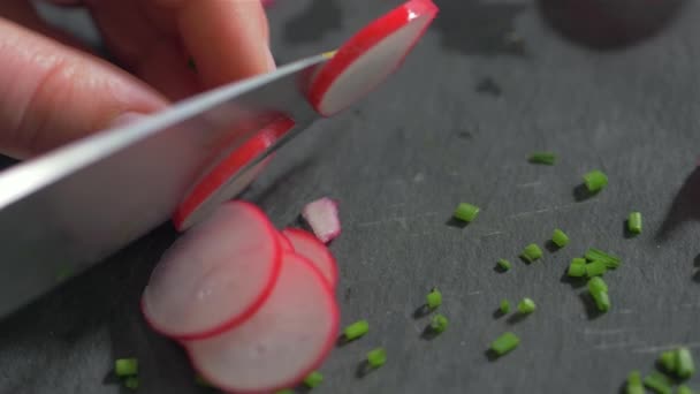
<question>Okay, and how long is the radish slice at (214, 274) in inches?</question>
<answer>1.1 inches.</answer>
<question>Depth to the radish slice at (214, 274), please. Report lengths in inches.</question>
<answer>7.6 inches.</answer>
